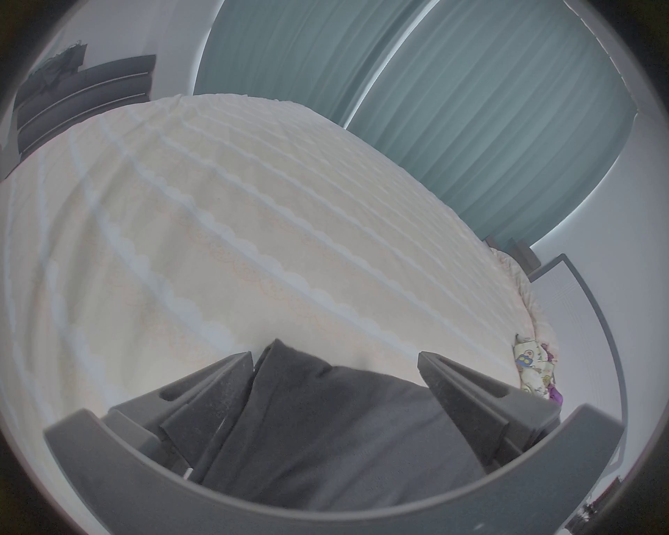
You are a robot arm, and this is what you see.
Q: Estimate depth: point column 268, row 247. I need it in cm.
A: 16.9
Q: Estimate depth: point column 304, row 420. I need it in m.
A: 0.094
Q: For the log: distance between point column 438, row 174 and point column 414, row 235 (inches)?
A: 41.9
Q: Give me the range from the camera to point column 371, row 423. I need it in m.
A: 0.110
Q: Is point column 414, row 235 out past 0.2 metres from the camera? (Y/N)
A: Y
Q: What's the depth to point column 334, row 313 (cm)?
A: 16.3
